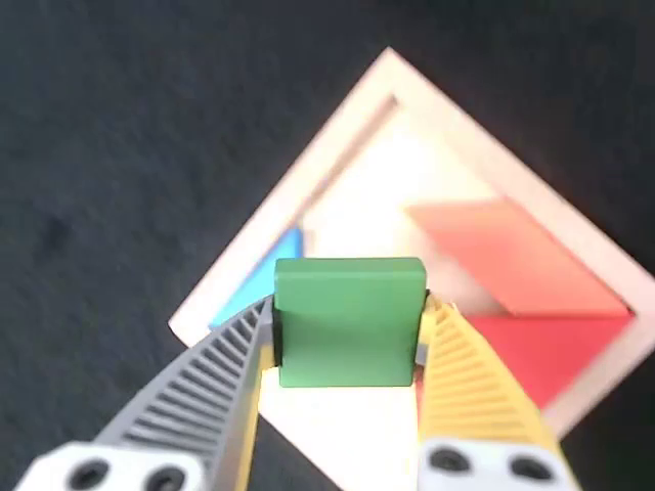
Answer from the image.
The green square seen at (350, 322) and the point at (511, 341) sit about 5.9 cm from each other.
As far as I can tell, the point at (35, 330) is 18.3 cm from the camera.
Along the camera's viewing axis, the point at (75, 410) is 18.2 cm out.
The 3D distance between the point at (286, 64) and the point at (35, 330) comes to 14.0 cm.
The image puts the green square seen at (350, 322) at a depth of 11.9 cm.
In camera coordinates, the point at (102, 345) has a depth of 17.9 cm.
